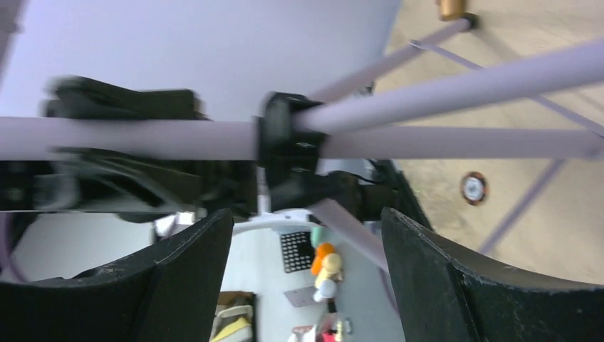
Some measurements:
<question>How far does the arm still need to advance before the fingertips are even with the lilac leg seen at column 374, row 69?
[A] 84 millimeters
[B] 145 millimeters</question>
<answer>[B] 145 millimeters</answer>
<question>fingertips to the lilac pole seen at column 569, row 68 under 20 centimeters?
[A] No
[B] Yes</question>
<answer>[B] Yes</answer>
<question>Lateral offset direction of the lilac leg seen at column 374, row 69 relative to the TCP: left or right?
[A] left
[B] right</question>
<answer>[B] right</answer>
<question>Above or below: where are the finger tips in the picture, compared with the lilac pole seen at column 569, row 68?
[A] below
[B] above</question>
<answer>[A] below</answer>
